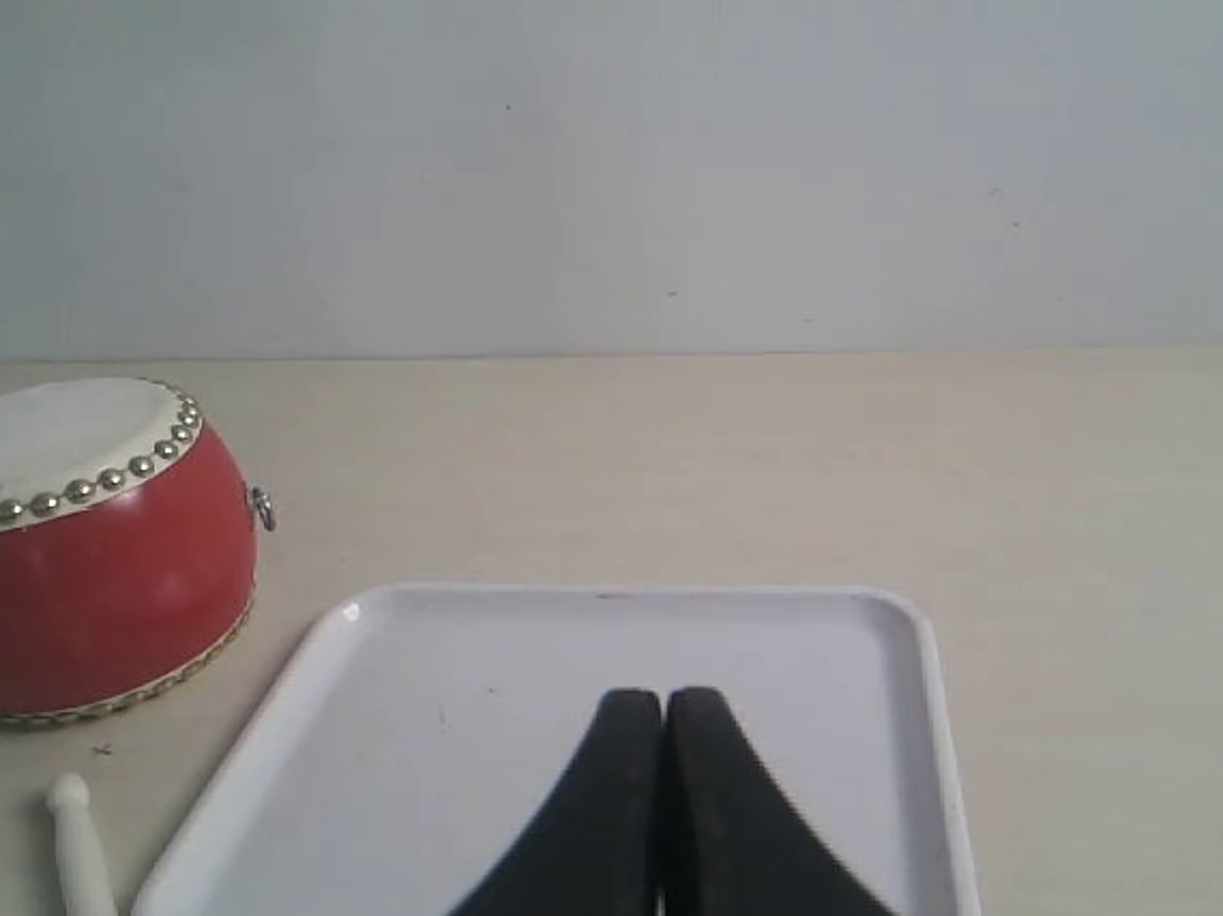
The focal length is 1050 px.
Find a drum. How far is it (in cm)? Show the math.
Position in the image: (104, 558)
Opposite edges: (124, 378), (124, 706)
Span in pixels = 706 - 378 = 328 px
True span ~ 13.5 cm
Depth = focal length * true span / span in pixels = 1050 * 13.5 / 328 = 43.2 cm
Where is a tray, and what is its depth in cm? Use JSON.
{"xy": [513, 732], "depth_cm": 40.0}
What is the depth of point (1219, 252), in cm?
62.0
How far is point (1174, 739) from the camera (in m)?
0.373
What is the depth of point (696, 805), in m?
0.090
